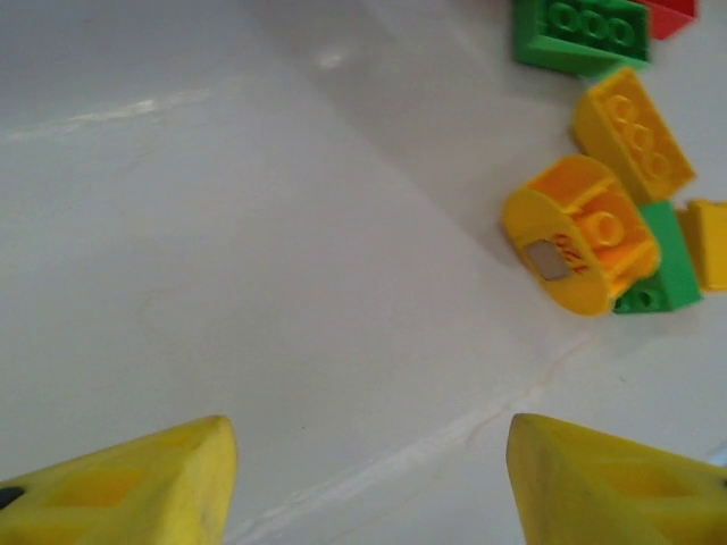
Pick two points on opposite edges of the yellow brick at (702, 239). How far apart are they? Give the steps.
Real span ≈ 4.2 cm
Opposite edges: (702, 200), (702, 290)
Apparent span = 290 - 200 = 90 px
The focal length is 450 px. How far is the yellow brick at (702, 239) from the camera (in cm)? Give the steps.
Distance from the camera = focal length · real span / apparent span = 450 · 4.2 / 90 = 21.0 cm
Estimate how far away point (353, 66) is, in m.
0.200
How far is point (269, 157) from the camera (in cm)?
18.5
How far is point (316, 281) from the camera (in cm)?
18.3
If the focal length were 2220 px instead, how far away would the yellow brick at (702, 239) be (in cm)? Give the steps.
Distance from the camera = focal length · real span / apparent span = 2220 · 4.2 / 90 = 103.6 cm
